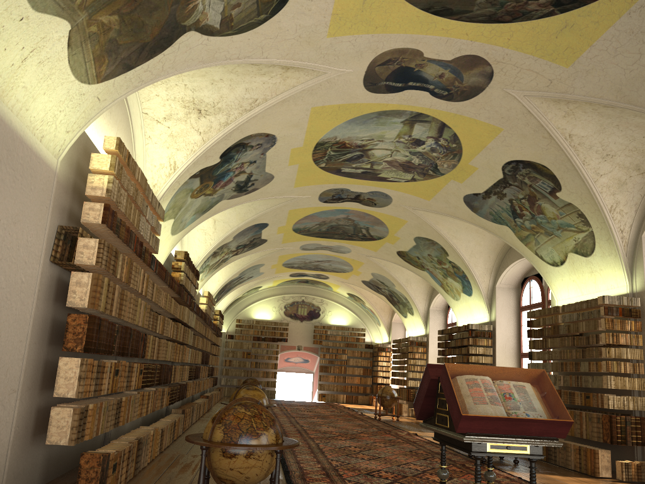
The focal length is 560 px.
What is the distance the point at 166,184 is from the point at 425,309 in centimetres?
1898

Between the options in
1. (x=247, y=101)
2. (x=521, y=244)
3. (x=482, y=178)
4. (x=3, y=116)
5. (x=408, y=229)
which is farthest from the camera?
(x=408, y=229)

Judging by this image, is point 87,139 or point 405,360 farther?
point 405,360

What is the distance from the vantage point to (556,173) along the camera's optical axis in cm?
1272

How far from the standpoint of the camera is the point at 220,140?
11.5 m

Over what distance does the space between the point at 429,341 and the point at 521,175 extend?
1539cm

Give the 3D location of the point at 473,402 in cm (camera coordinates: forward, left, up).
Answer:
(608, -165, -162)

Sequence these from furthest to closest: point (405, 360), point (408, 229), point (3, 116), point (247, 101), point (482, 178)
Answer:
point (405, 360), point (408, 229), point (482, 178), point (247, 101), point (3, 116)

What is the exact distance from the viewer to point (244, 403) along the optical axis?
20.7ft

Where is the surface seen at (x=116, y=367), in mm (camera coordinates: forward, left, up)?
(8674, 3204, -1768)

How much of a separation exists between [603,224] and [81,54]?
11333mm

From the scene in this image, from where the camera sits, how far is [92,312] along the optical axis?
7872mm

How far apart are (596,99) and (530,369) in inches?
233

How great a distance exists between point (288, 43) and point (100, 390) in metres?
6.05

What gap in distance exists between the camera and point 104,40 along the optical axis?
257 inches

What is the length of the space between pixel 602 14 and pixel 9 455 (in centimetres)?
994

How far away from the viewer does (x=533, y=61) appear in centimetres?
980

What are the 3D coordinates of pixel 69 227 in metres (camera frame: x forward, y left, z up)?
(7.53, 3.41, 0.35)

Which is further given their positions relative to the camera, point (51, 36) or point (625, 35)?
point (625, 35)

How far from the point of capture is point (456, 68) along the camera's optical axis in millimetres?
10441

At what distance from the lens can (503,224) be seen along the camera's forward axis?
53.0 ft

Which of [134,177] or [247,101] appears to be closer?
[134,177]

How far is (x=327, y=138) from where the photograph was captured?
1359cm
